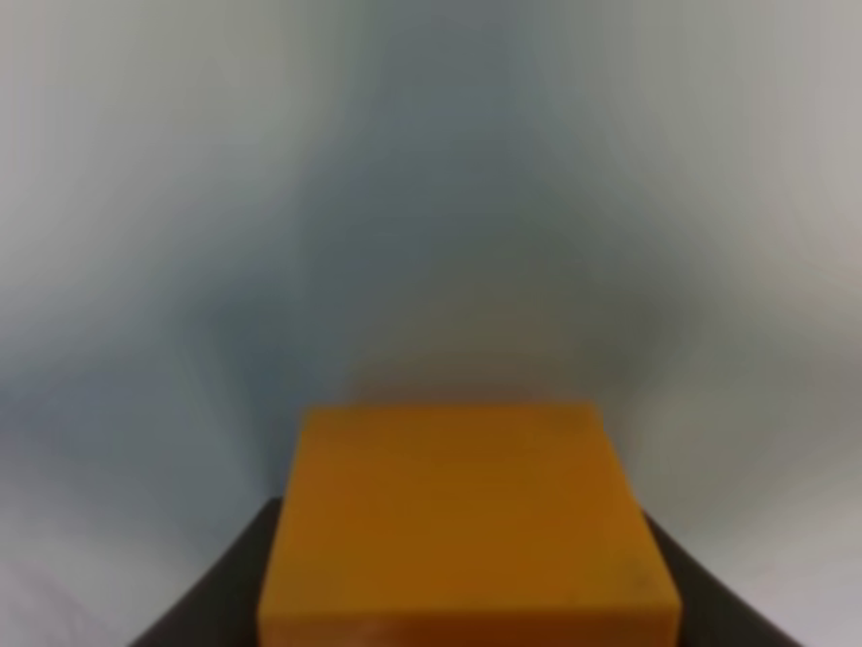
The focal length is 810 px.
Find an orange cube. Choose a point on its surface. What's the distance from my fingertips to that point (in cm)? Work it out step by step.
Where the fingertips would meet: pixel (460, 527), depth ≈ 12.4 cm
Orange cube: pixel (441, 526), depth ≈ 9.4 cm
Ahead = object depth - fingertip depth = 9.4 - 12.4 = -3.0 cm
Right of the fingertips ≈ -0.3 cm
Down from the fingertips ≈ -0.7 cm
Straight-line distance = √(ahead² + right² + down²) = √((-3.0)² + (-0.3)² + (-0.7)²) = 3.1 cm
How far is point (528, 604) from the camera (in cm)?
8.5
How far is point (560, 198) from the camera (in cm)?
10.9
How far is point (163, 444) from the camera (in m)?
0.120
